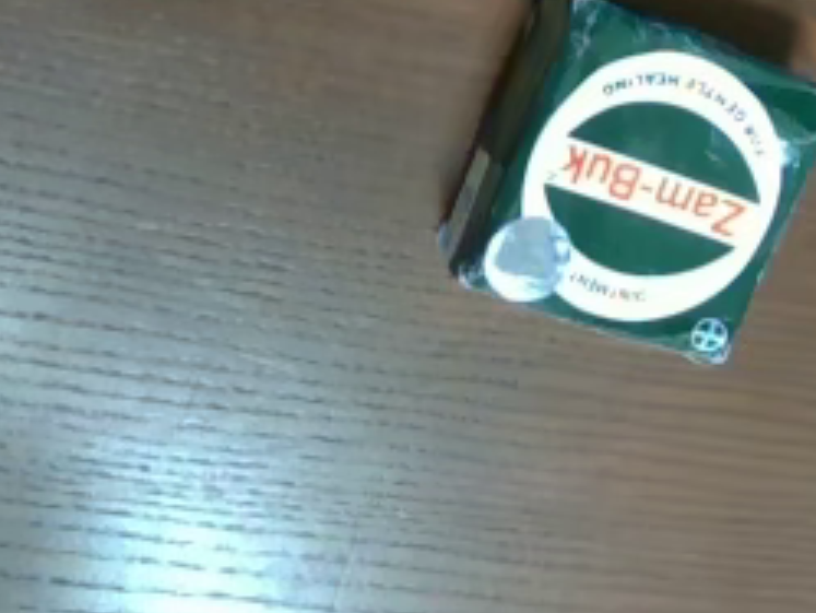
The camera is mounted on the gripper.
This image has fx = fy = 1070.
From where the picture was taken, the green pack is about 0.21 m away.
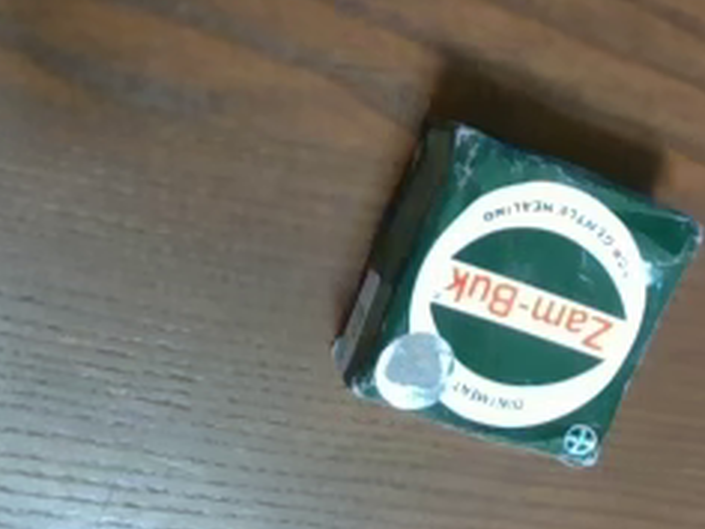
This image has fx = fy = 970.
From where the picture was taken, the green pack is about 0.21 m away.
